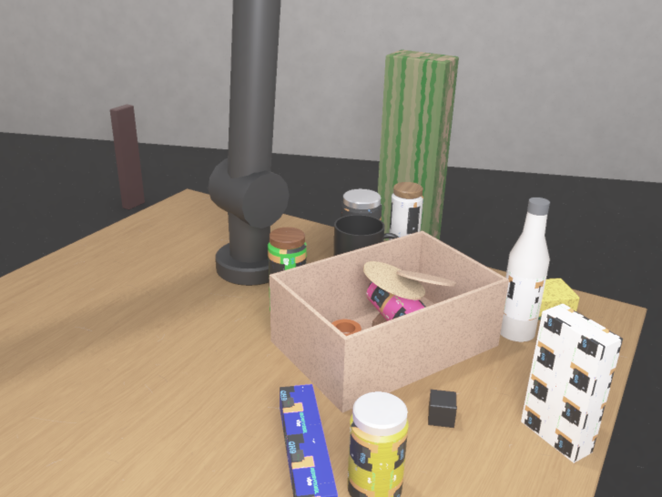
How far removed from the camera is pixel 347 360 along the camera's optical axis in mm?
875

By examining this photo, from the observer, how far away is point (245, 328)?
109.0 cm

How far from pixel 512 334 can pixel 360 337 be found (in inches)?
12.70

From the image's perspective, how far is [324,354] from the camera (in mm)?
914

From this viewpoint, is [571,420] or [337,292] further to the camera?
[337,292]

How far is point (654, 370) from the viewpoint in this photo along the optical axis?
214.9cm

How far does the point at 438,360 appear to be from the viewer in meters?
0.987

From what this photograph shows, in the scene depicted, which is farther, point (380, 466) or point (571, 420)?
point (571, 420)

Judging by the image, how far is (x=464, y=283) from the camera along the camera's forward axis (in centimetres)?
108.5

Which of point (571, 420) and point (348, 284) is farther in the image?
point (348, 284)

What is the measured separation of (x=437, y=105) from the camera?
7.592 feet

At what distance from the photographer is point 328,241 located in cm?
138.0

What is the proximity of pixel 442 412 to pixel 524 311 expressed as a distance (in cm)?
25.8

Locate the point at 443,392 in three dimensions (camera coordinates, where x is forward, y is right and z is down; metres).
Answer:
(0.900, 0.152, 0.194)

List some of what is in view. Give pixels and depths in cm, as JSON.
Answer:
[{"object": "coaster", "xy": [426, 278], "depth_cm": 103.2}, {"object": "bottle", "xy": [526, 275], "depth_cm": 101.9}, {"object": "box", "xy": [307, 455], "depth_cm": 78.5}, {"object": "cube", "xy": [442, 408], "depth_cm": 87.6}]

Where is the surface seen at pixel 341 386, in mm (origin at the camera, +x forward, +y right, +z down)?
(896, 13, 185)

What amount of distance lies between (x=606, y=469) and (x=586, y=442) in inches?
41.99

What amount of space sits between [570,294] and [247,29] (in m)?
0.686
